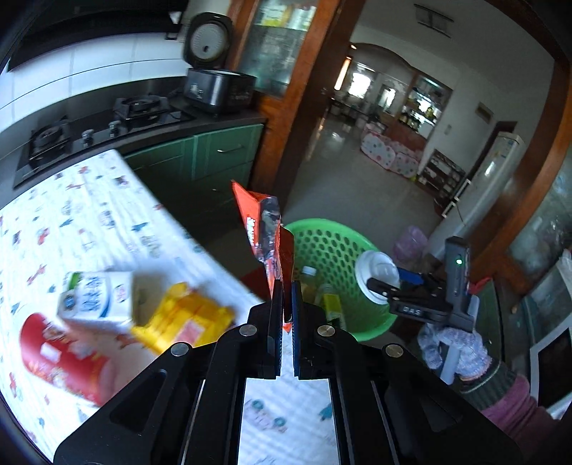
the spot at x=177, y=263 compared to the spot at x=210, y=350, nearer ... the spot at x=210, y=350
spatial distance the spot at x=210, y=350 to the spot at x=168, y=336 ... 15.6 cm
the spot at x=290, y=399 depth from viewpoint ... 19.4 cm
